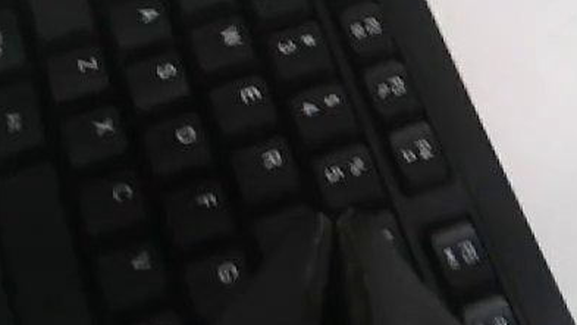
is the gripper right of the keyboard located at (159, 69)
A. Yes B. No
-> A
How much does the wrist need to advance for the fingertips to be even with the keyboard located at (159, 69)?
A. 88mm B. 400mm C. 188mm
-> A
